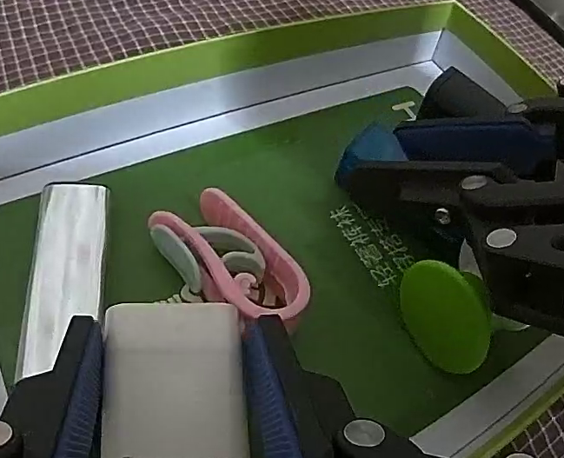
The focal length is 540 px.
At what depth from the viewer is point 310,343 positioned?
14.8 centimetres

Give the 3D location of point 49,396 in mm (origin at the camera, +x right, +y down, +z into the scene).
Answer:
(-40, 30, 85)

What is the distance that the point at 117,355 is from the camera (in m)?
0.114

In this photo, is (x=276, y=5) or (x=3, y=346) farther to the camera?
(x=276, y=5)

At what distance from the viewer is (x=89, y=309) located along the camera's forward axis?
130 millimetres

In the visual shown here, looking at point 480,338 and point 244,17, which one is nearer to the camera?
point 480,338

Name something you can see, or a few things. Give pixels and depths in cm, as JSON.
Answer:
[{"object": "pink clip", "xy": [233, 255], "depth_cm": 14.2}, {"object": "white plug charger", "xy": [173, 394], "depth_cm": 11.1}, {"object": "silver bar", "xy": [68, 265], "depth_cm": 13.6}, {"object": "green disc", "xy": [448, 315], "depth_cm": 13.6}]

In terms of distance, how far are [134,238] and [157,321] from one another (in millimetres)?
43

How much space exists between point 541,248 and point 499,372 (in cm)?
6.7

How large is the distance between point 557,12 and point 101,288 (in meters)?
0.337

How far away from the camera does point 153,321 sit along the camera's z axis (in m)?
0.120

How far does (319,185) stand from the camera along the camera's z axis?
0.182 meters

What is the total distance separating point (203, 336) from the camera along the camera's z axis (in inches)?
4.76

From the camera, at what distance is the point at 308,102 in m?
0.206

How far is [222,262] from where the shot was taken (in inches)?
5.45

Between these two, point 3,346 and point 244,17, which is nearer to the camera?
point 3,346

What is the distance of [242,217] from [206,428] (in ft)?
0.200

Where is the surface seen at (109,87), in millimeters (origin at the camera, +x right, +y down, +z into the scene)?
(-53, -45, 157)
